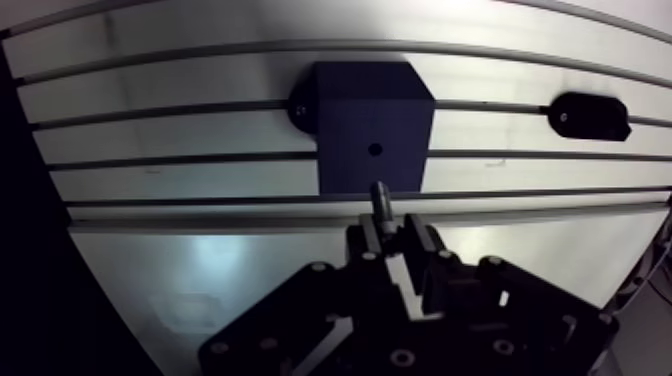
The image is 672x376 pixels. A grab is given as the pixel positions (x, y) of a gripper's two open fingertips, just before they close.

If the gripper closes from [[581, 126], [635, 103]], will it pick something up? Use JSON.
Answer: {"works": false, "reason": "finger_hits_object"}

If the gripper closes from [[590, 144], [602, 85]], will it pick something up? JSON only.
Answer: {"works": true}

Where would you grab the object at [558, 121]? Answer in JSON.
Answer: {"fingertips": [[584, 143], [598, 84]]}

